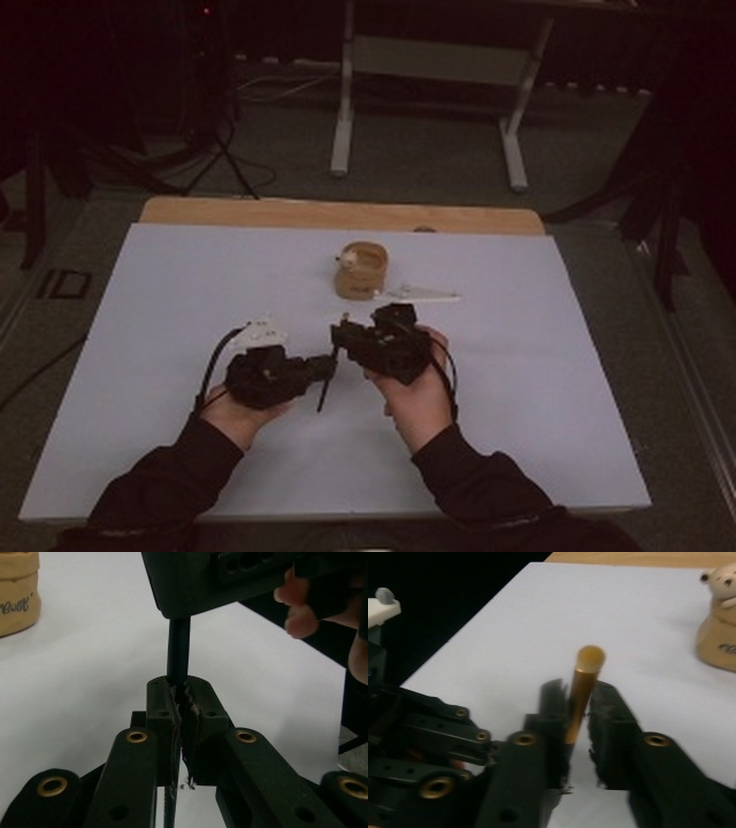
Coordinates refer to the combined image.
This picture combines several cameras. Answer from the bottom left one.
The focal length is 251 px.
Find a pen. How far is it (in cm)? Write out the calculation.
Pixel: (179, 649)
Endpoints: (176, 685), (179, 619)
Span in pixels = √((179 − 176)² + (685 − 619)²) = 66 px
Real span ≈ 2.2 cm
Depth = focal length × real span / span in pixels = 251 × 2.2 / 66 = 8.4 cm
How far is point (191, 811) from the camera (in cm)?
18.5
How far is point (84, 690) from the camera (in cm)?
22.9
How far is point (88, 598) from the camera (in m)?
0.336
